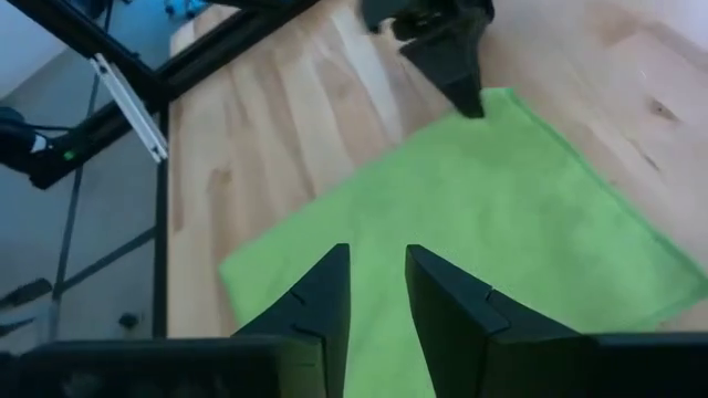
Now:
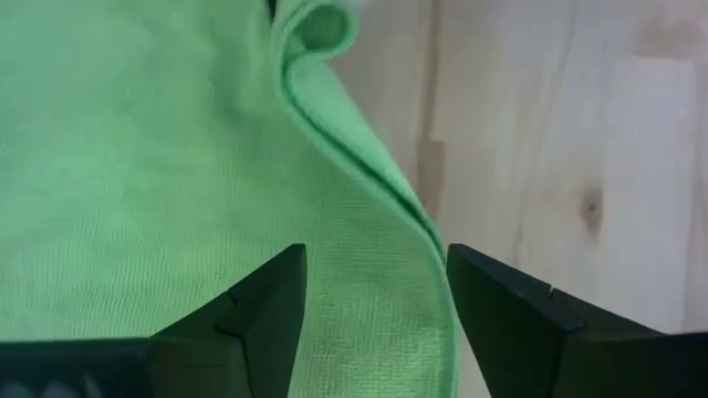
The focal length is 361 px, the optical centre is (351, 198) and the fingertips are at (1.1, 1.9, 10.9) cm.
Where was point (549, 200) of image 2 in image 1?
[630, 113]
